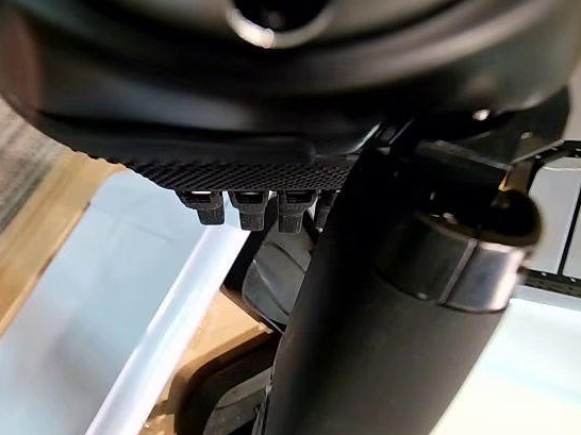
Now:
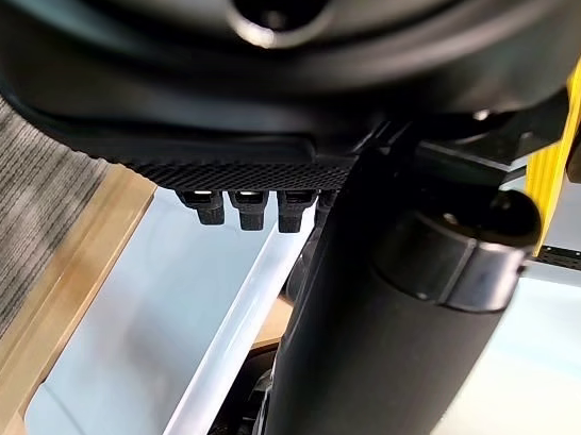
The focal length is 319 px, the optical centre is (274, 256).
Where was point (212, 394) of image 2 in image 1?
[124, 417]
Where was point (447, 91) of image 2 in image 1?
on the gripper
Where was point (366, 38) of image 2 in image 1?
on the gripper
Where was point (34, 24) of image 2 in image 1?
on the gripper
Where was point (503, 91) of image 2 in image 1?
on the gripper
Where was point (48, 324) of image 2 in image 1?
out of view
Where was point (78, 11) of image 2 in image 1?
on the gripper
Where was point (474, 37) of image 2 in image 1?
on the gripper
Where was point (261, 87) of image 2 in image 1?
on the gripper
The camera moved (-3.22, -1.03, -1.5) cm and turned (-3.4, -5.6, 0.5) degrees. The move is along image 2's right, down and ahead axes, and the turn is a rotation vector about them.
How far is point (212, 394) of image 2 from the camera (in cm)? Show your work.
In image 1: (124, 417)
Lens distortion: small
With the camera's turn undone = (124, 417) rotated by (3.4, 5.6, -0.5) degrees = (165, 389)
Parallax in x = 165 − 212 = -47 px
Pixels from centre = 165 − 274 = -109 px
Depth = (focal length × move right − pixels from centre × move ahead) / parallax = (319 × (-3.22) − (-109) × (-1.5)) / (-47) = (-1027.18 − 163.5) / (-47) = -1190.68 / (-47) = 25.3 cm
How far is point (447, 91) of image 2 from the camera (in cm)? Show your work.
In image 1: it moves with the camera, so can't triangulate
Depth ≈ 4.9 cm
